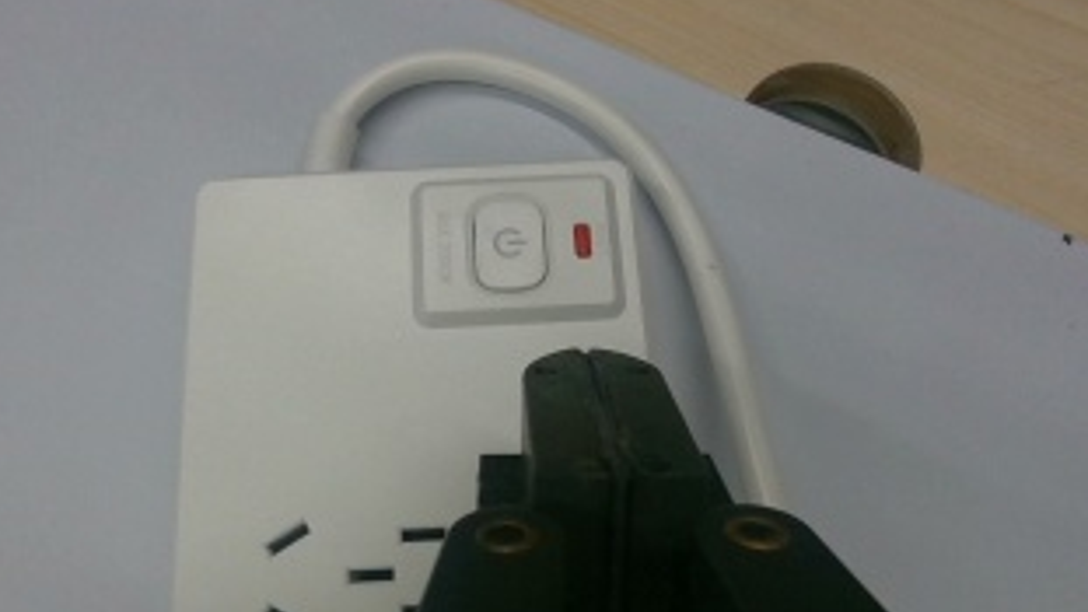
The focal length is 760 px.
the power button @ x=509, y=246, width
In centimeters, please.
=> About 1.4 centimeters, judging by the image.
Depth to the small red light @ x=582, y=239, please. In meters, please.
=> That's 0.143 meters.
